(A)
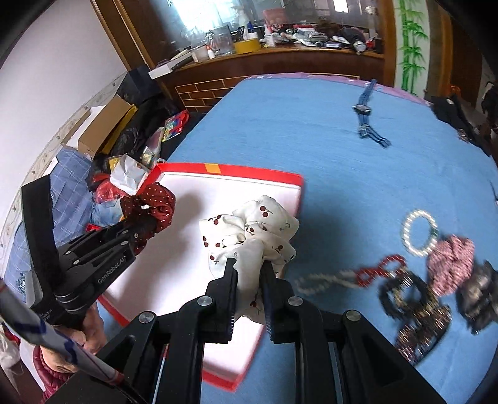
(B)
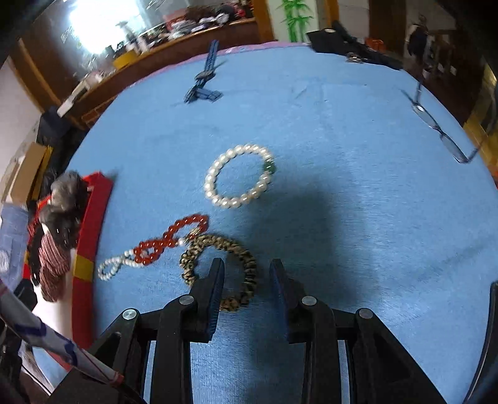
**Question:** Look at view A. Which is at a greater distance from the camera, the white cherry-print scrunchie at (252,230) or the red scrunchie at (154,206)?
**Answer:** The red scrunchie

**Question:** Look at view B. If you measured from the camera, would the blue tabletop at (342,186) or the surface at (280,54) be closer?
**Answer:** The blue tabletop at (342,186)

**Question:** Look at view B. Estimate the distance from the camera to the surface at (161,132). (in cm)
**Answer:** 25.0 centimeters

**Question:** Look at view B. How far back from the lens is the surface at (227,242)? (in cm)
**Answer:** 14.9 centimeters

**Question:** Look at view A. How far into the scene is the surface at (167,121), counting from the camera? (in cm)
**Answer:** 97.1 centimeters

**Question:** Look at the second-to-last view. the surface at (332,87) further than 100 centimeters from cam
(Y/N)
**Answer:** N

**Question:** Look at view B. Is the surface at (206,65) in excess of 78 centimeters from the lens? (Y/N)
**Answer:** N

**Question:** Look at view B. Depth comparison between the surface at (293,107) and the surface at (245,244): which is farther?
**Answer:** The surface at (293,107)

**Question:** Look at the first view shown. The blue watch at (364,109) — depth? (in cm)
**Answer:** 31.4 centimeters

